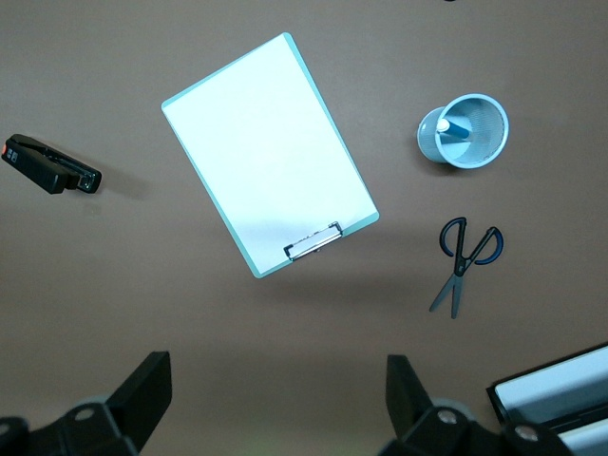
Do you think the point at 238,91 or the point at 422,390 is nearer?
the point at 422,390

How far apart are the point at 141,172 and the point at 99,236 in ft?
0.42

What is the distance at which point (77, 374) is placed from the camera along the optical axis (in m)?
0.64

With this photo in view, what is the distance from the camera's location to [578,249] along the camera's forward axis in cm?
56.4

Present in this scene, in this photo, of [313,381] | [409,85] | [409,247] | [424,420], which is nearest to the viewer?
[424,420]

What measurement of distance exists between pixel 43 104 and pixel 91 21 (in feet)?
0.49

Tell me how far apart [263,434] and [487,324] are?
0.43m

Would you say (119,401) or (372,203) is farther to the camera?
(372,203)

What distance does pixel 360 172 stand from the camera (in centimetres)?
56.0

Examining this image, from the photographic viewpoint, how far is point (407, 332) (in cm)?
60.2

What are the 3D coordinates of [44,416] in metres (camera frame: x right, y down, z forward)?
(-0.475, 0.339, 0.661)

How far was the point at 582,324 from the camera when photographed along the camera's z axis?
1.917ft

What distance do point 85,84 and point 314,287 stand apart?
1.555 feet

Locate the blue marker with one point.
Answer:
(454,128)

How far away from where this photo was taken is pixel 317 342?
24.10 inches

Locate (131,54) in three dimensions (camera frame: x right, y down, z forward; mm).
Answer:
(-261, -262, 544)

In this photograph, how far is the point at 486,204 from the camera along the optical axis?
0.56 m

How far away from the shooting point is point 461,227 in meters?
0.56
